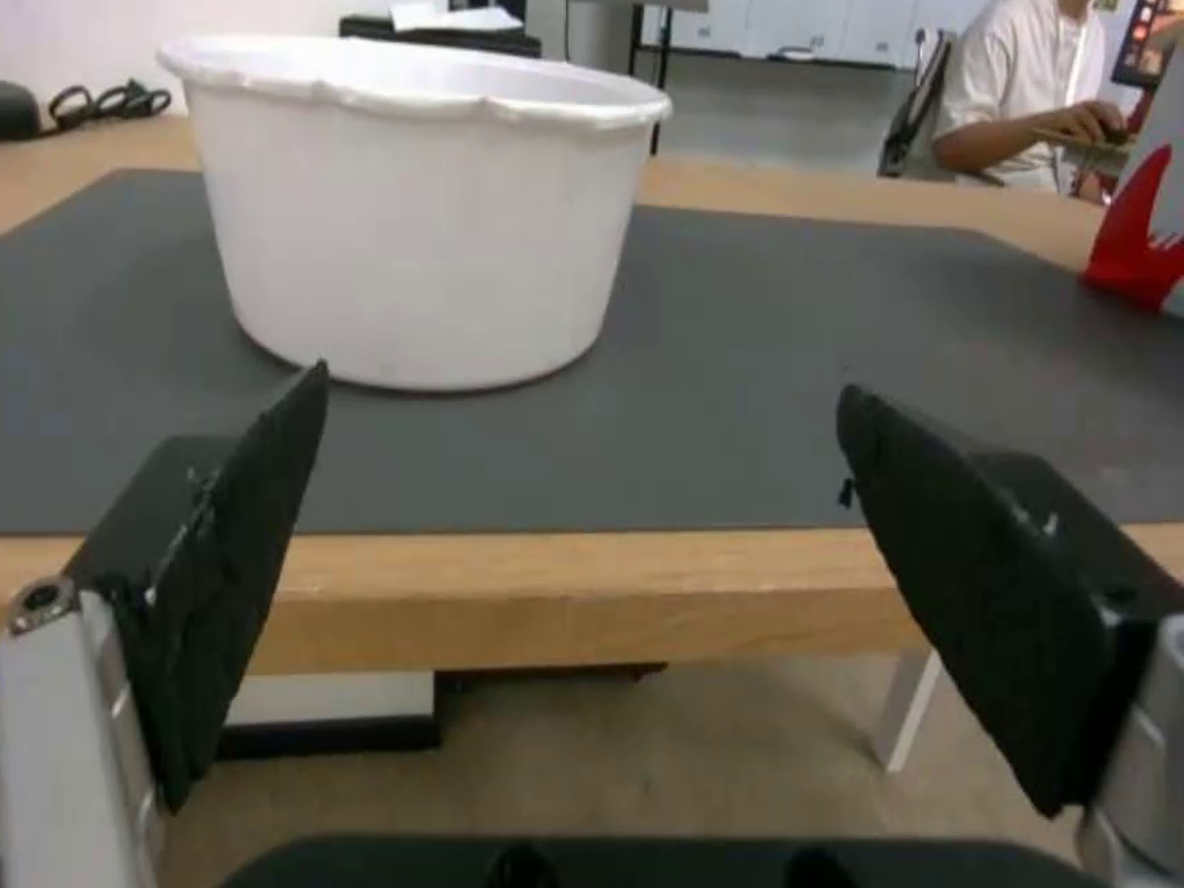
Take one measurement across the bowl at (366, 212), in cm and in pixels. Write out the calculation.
Real size ≈ 18.5 cm
Opposite edges: (206, 196), (623, 239)
Size in the image = sqrt((623 - 206)^2 + (239 - 196)^2) = 419 px
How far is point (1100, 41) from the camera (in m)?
1.958
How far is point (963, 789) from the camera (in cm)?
115.9
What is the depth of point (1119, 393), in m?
0.377
